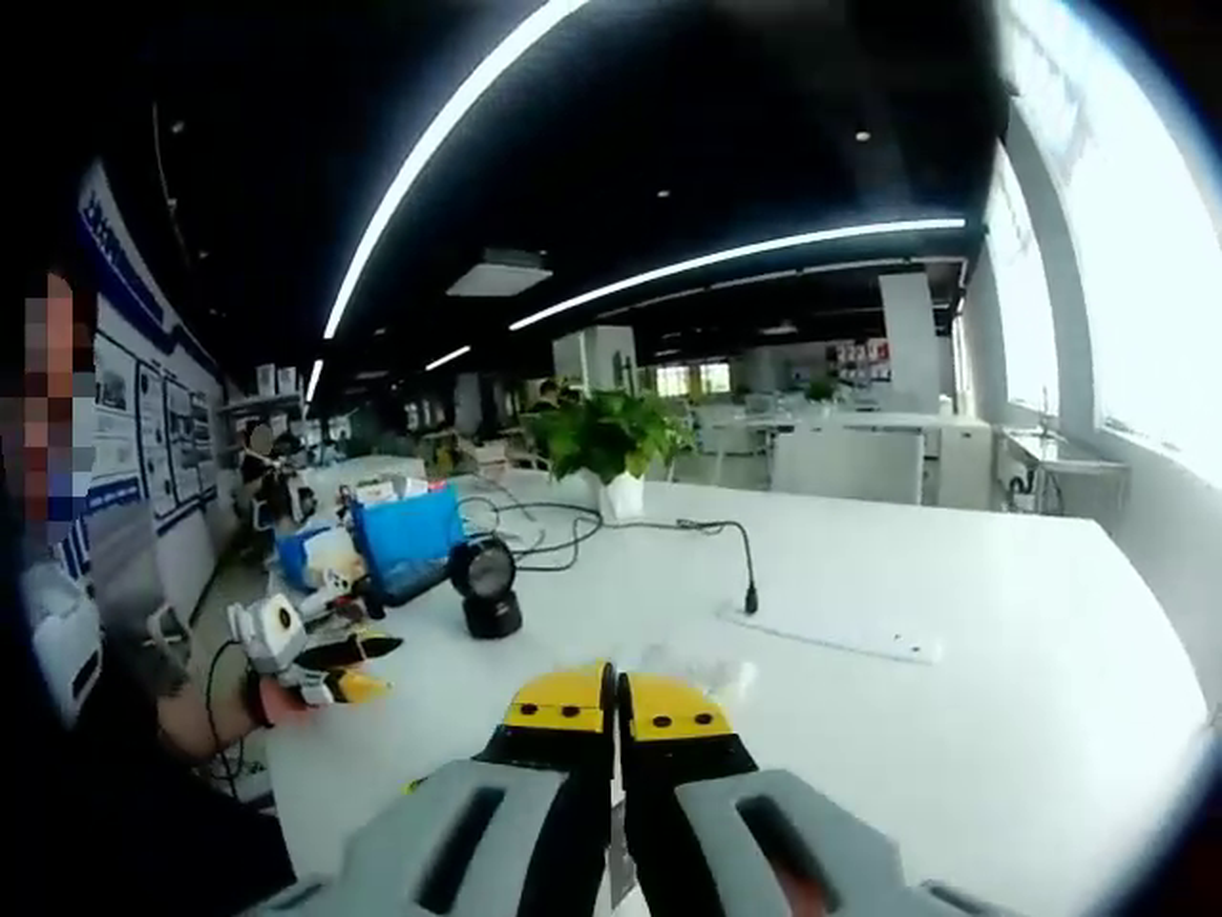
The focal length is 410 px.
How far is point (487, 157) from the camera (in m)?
1.972
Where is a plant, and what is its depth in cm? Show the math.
Position in the image: (608, 434)
Edges: (553, 461), (667, 412)
Size in the image = sqrt((667 - 553)^2 + (461 - 412)^2) = 124 px
Physical size: about 28.6 cm
Distance = focal length * physical size / size in the image = 410 * 28.6 / 124 = 94.6 cm
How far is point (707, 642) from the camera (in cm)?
44.9
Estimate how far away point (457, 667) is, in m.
0.418
